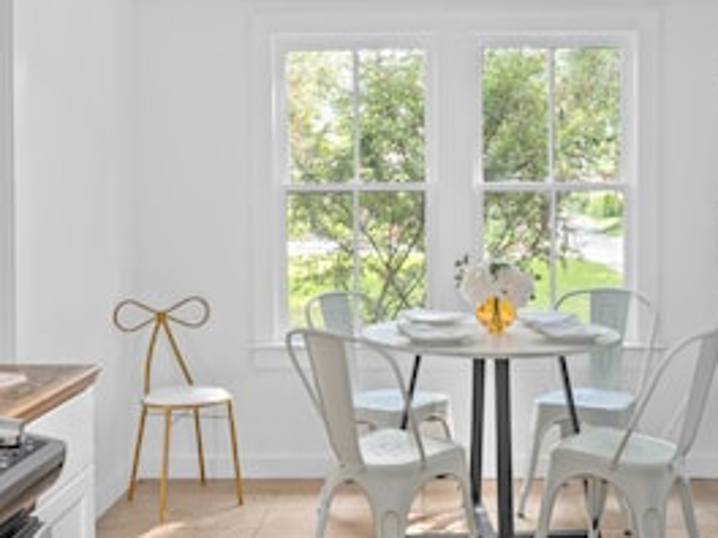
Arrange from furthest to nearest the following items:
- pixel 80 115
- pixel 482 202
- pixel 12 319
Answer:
pixel 482 202 > pixel 80 115 > pixel 12 319

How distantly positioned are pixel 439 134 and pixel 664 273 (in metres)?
1.25

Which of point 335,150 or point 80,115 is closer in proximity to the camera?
point 80,115

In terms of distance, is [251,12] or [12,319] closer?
[12,319]

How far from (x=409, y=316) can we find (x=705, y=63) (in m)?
1.94

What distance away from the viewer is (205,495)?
4530 mm

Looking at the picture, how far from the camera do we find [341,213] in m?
4.79

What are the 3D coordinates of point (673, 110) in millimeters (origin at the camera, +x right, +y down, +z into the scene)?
(1479, -749, 4557)

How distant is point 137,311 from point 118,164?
0.71 m

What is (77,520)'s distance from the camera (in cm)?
216

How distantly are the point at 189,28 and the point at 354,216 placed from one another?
1.17 meters

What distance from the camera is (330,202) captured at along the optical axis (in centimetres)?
479

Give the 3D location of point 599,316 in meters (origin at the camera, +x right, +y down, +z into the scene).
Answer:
(1.08, 0.21, 4.39)

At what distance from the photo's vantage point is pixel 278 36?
185 inches

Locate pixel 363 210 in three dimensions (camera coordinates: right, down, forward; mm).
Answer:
(26, -284, 4781)

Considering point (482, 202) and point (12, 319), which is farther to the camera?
point (482, 202)

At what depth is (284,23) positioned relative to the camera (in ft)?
15.2

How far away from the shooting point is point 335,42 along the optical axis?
15.4 ft

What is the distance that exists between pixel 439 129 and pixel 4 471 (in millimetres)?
3450

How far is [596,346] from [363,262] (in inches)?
64.0

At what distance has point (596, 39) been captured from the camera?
15.1 ft

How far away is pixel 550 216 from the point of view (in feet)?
15.5

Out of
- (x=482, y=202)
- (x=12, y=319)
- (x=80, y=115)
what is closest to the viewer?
(x=12, y=319)
